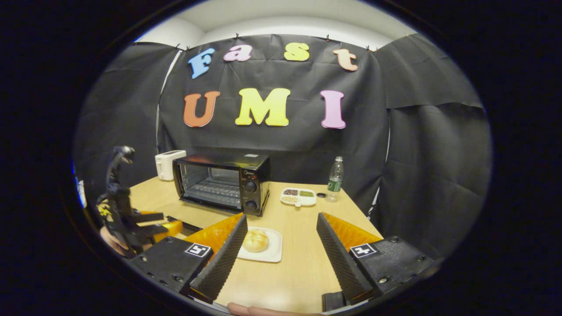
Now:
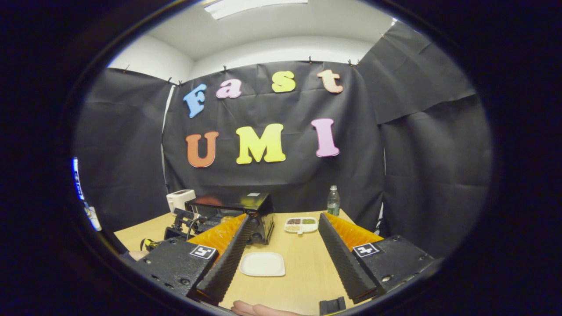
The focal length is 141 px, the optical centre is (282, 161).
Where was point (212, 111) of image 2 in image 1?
[216, 72]
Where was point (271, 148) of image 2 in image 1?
[275, 111]
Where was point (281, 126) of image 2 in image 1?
[288, 91]
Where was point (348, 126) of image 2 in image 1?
[357, 103]
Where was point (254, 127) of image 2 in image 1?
[259, 90]
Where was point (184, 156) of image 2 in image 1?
[180, 115]
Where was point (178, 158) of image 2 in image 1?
[173, 118]
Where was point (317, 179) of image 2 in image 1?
[318, 150]
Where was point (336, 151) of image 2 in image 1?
[342, 124]
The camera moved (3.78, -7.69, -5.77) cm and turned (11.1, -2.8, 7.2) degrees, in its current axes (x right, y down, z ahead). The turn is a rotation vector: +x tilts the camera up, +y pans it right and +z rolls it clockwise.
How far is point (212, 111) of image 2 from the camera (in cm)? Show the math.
Same point in image 1: (216, 72)
Lens distortion: too large to triangulate
Estimated depth ≈ 102.7 cm
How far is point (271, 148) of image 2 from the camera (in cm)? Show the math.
Same point in image 1: (275, 111)
Lens distortion: too large to triangulate
Estimated depth ≈ 99.4 cm
